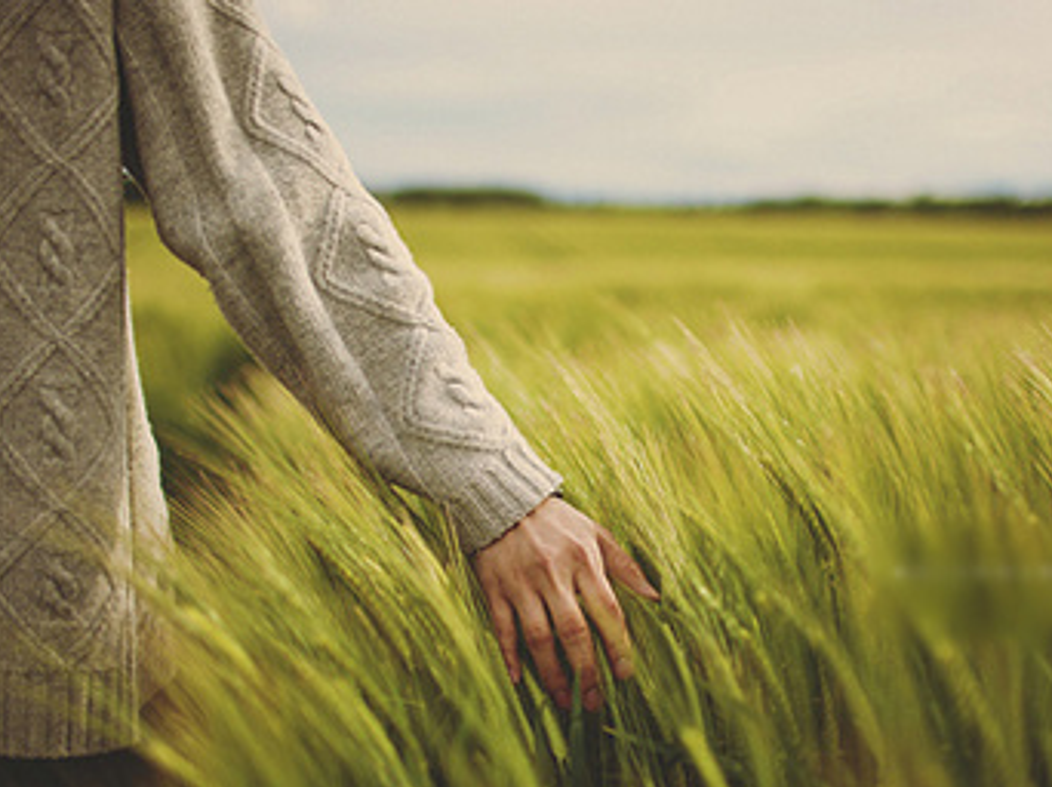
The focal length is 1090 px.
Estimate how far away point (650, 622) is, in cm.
88.2
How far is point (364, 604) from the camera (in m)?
0.941
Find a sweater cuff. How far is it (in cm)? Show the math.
Pixel: (502, 496)
Edge pixels: (459, 536), (539, 459)
Size in the image = √((539 - 459)² + (536 - 459)²) = 111 px
Physical size ≈ 8.5 cm
Depth = focal length · physical size / size in the image = 1090 · 8.5 / 111 = 83.5 cm
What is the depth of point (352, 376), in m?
0.851
